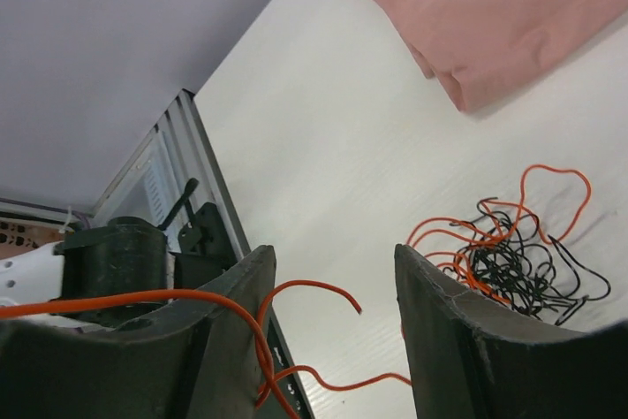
Operator: Left or right of the claw is the pink cloth at (486, 41)?
Robot: right
Operator: What's the camera depth reading for the pink cloth at (486, 41)? Give it in inches.
Robot: 10.9
